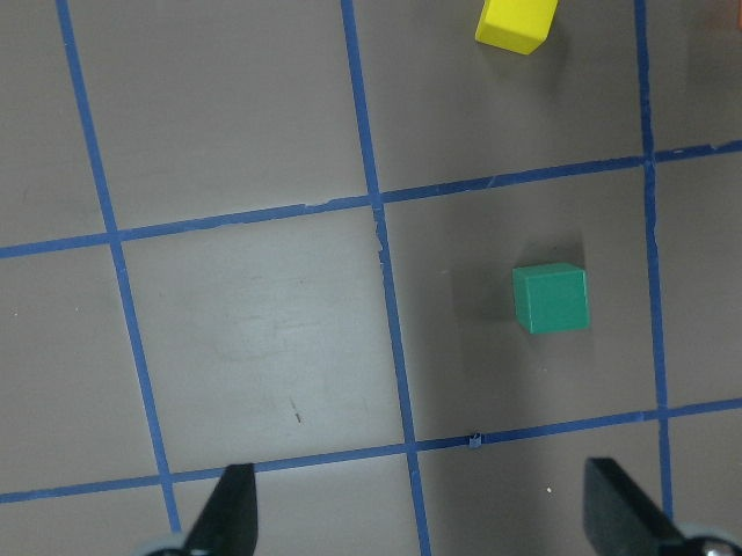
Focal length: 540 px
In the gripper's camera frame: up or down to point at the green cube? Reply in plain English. Up, as the camera sees it.
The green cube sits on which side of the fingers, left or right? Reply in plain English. The green cube? right.
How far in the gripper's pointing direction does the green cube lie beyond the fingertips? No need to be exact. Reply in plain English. 28 cm.
